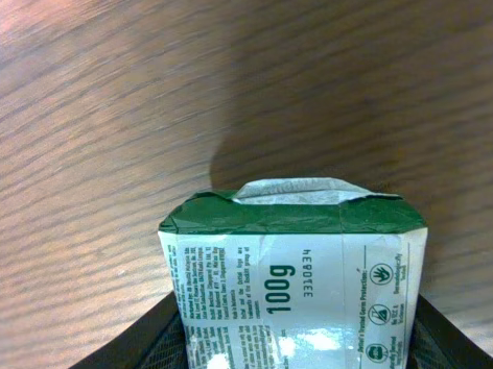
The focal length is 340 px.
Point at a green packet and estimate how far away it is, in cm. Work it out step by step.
Location: (294, 251)
Edge pixels: (171, 275), (419, 275)
Size in the image = 419 - 171 = 248 px
True size ~ 4.9 cm
Depth = focal length * true size / size in the image = 340 * 4.9 / 248 = 6.7 cm
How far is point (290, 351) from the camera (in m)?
0.07
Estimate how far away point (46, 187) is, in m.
0.11
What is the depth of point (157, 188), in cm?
10.0
